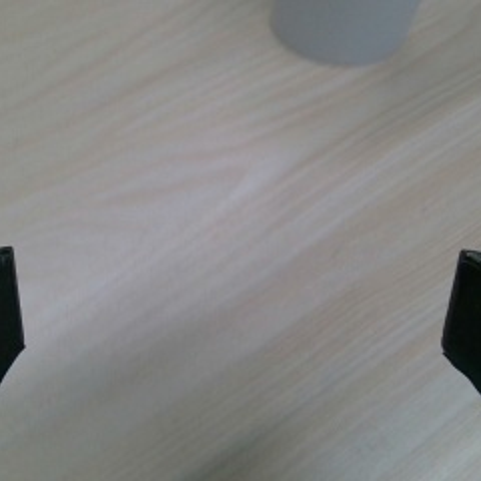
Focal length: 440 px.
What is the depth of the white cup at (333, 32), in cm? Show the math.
Actual size ≈ 7.4 cm
Opposite edges: (275, 32), (407, 32)
Apparent size = 407 - 275 = 132 px
Depth = focal length × actual size / apparent size = 440 × 7.4 / 132 = 24.7 cm
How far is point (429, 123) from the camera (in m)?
0.229
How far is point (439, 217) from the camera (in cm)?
19.8
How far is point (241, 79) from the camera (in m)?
0.247
